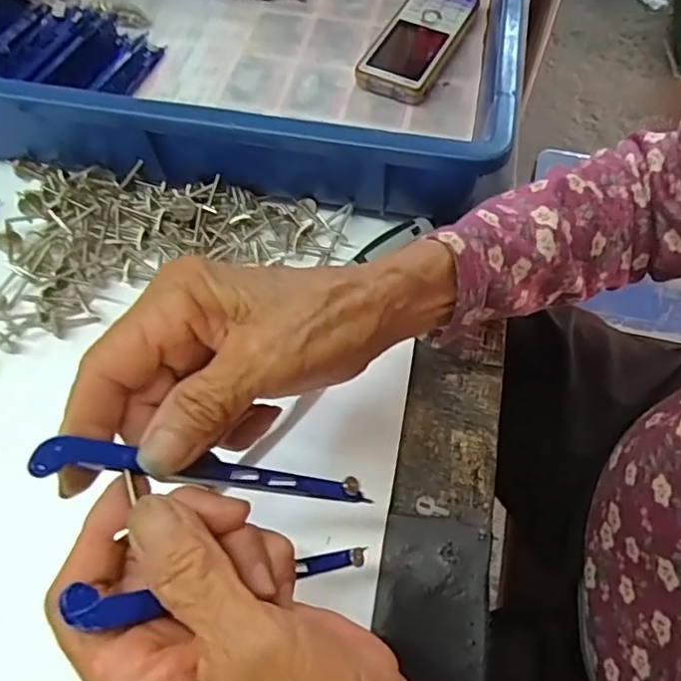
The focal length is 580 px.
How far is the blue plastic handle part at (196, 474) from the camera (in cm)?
20.7
